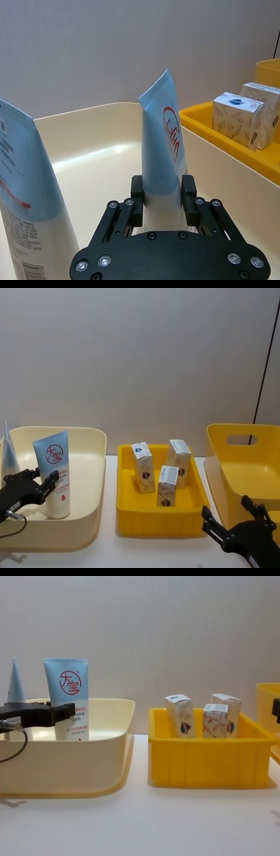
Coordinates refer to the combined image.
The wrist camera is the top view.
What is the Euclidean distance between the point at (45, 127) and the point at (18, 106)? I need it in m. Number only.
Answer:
0.043
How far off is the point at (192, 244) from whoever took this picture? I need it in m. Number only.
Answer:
0.114
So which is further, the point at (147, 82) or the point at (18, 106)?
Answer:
point at (147, 82)
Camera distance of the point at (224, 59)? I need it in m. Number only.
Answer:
0.459
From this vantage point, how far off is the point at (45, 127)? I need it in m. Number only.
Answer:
0.337
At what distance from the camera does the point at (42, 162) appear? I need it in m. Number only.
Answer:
0.116
